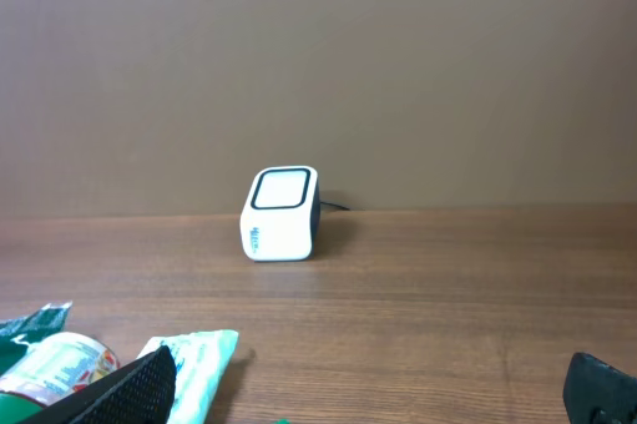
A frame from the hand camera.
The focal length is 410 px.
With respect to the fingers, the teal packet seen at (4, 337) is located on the left.
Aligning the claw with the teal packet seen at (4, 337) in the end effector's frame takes 0.342 m to the left and 0.180 m down.
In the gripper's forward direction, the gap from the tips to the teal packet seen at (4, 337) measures 0.221 m.
